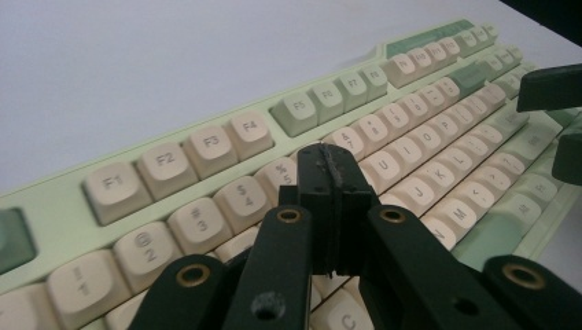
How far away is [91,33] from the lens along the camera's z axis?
201mm

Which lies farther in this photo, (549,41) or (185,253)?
(549,41)

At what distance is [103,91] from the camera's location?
0.574ft

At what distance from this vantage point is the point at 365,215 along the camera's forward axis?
0.079 m

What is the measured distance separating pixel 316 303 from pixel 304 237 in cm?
5.0

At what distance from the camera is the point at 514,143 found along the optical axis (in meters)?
0.176

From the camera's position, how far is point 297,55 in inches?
9.21

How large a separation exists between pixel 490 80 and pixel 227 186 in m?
0.210

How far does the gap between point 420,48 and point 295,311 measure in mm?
198

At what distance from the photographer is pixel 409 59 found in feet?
0.617

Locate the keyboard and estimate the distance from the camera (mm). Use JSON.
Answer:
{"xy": [207, 145], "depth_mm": 119}

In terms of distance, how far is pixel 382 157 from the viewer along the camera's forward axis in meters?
0.144

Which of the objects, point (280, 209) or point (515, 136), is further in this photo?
point (515, 136)

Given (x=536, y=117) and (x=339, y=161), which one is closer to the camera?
(x=339, y=161)

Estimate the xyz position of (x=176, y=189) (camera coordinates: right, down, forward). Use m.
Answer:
(-0.044, 0.009, 0.114)

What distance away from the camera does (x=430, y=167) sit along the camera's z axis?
0.489 ft

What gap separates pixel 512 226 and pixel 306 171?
115 millimetres

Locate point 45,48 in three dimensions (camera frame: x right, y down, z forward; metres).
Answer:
(-0.153, -0.073, 0.185)
